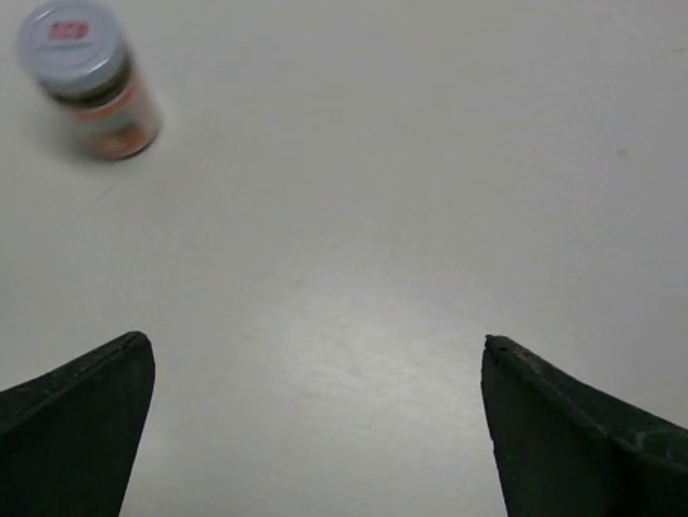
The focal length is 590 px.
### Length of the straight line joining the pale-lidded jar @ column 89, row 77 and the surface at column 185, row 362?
183 mm

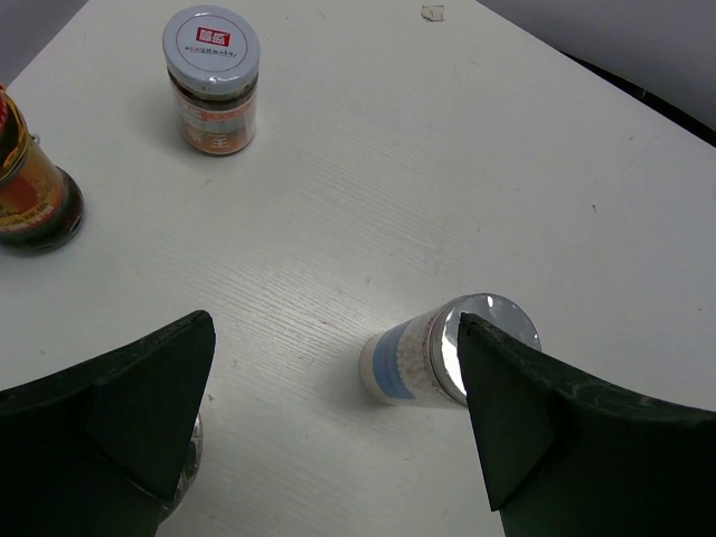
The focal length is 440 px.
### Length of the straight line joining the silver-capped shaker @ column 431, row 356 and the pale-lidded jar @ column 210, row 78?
217 mm

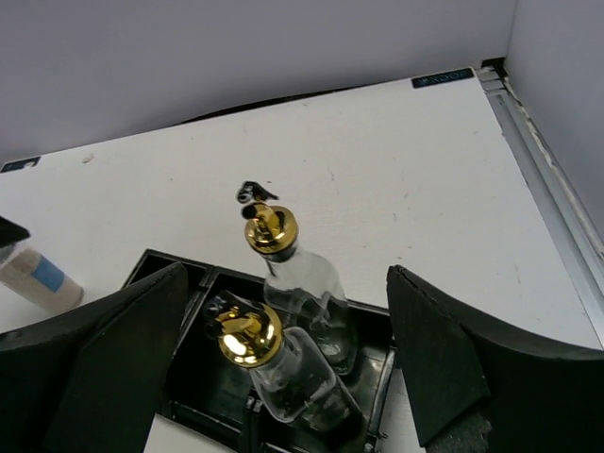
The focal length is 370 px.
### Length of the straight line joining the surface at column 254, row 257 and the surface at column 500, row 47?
584 mm

